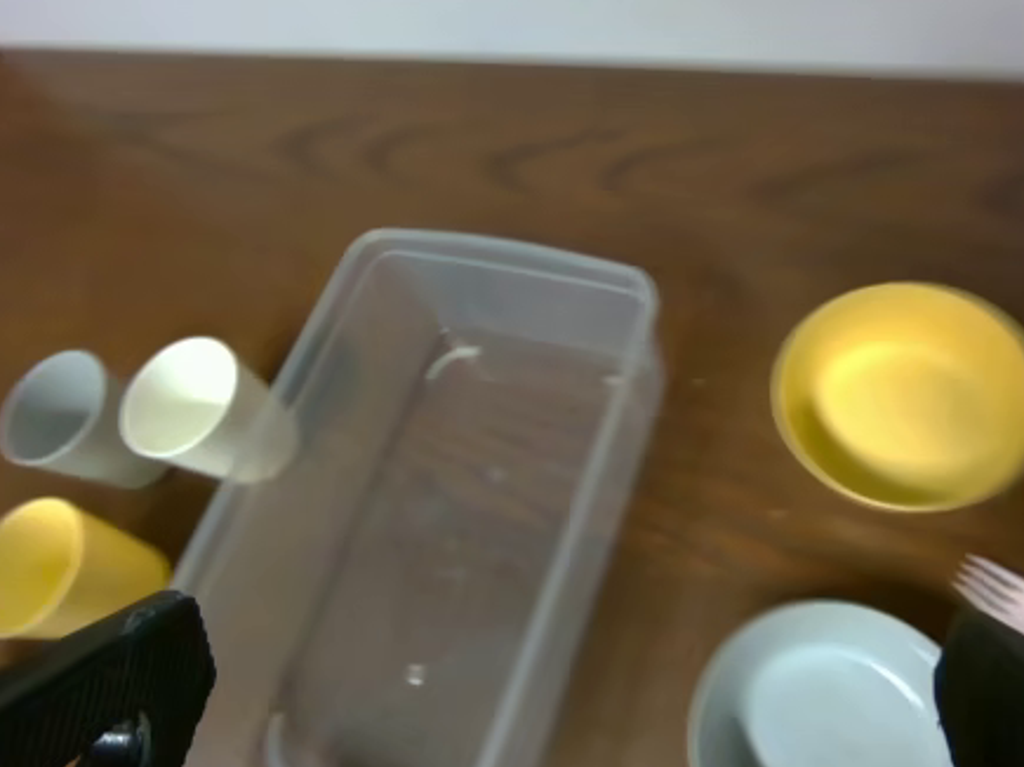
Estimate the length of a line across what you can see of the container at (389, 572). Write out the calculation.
Real size ≈ 19.2 cm
Opposite edges: (238, 482), (591, 601)
Apparent size = √((591 - 238)² + (601 - 482)²) = 373 px
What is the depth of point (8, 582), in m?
0.429
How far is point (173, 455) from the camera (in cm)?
41.8
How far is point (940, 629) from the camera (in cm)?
35.5
